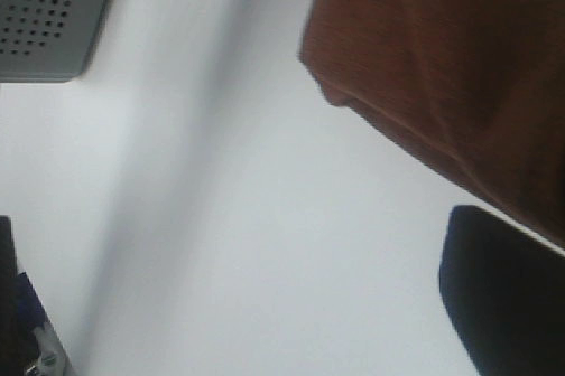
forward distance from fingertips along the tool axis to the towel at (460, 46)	5.9 cm
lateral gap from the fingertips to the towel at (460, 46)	right by 7.1 cm
